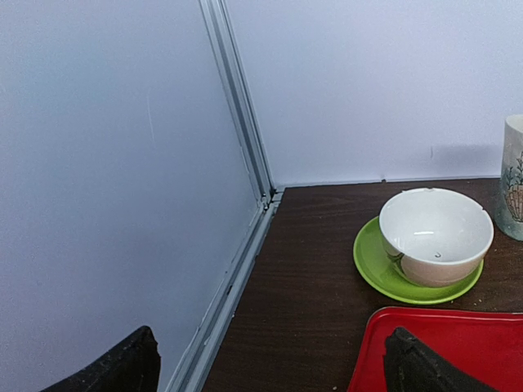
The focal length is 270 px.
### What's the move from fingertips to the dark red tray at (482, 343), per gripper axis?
189 mm right, 97 mm down and 44 mm forward.

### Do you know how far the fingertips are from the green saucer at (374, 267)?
211 mm.

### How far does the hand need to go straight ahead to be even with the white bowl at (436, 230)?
170 mm.

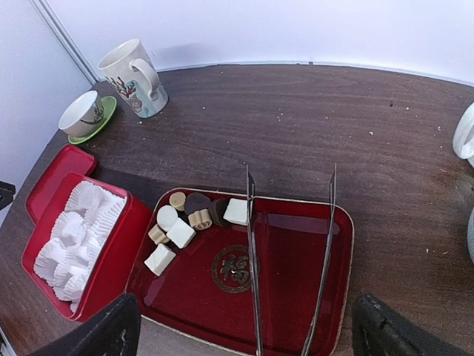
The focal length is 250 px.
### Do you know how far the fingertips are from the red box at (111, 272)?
238 mm.

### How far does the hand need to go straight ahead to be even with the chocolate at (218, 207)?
180 mm.

